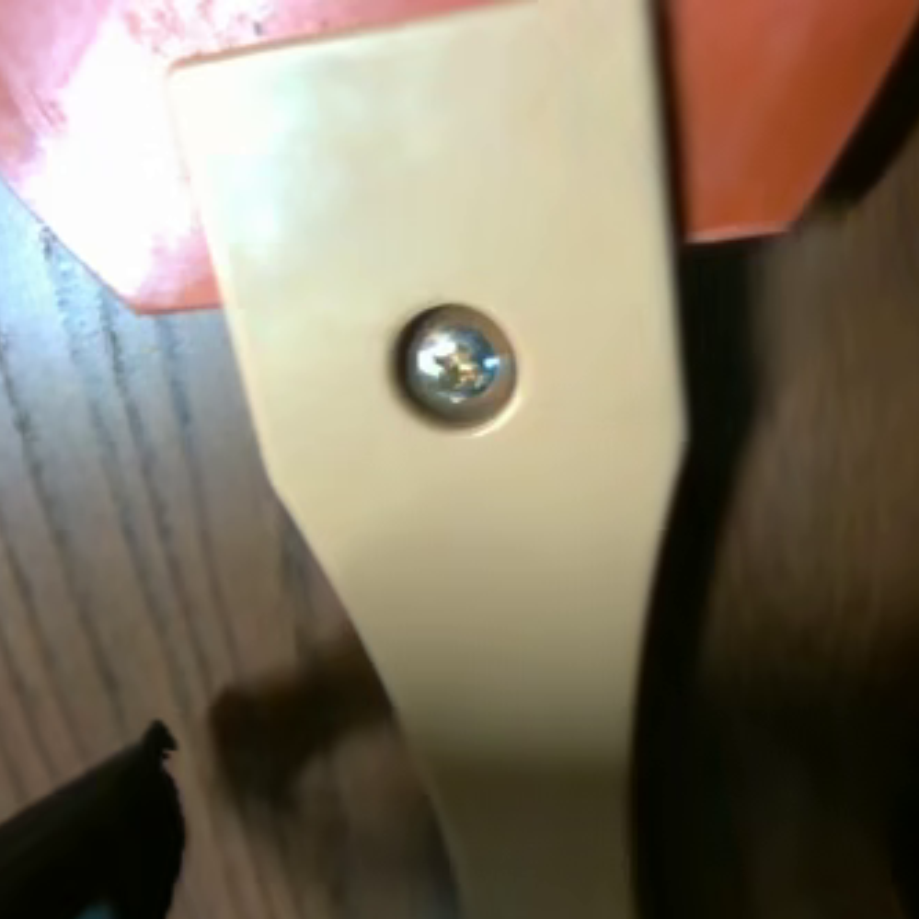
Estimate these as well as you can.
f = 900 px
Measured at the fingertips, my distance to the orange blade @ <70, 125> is 8 cm.
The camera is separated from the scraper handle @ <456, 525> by 7 cm.
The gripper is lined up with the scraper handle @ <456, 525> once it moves 1 cm to the left and 4 cm up.
